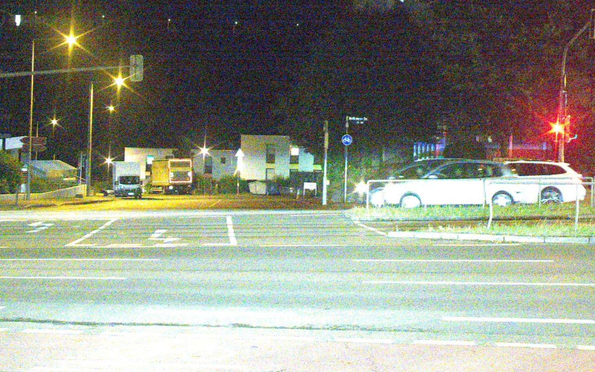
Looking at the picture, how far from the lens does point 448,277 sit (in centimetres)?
1783

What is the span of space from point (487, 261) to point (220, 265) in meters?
4.10

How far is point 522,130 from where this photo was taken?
51.3 metres

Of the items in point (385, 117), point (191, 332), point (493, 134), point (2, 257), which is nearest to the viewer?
point (191, 332)

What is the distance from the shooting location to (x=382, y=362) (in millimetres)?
10522

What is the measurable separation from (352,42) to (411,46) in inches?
104

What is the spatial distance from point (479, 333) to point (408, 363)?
2.23 metres

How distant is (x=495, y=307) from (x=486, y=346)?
3.02 m

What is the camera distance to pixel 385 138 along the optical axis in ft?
197

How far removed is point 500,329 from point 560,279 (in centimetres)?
515

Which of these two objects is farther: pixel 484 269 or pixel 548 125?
pixel 548 125

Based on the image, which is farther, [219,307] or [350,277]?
[350,277]

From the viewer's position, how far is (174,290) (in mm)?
16033

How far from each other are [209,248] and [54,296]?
7.94m

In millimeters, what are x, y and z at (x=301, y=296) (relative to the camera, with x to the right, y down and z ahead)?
(51, 1285, 15651)

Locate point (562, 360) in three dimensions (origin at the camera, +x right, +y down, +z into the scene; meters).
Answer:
(2.16, 1.41, 10.86)

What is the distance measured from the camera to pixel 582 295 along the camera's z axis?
15824 mm

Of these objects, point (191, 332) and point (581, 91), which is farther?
point (581, 91)

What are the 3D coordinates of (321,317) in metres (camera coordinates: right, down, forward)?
(0.25, 1.33, 13.52)

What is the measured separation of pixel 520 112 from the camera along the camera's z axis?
5091 centimetres

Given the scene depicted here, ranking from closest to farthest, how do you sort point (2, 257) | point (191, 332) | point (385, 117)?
point (191, 332) → point (2, 257) → point (385, 117)

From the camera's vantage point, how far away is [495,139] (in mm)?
63272

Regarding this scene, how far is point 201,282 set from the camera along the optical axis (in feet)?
55.5
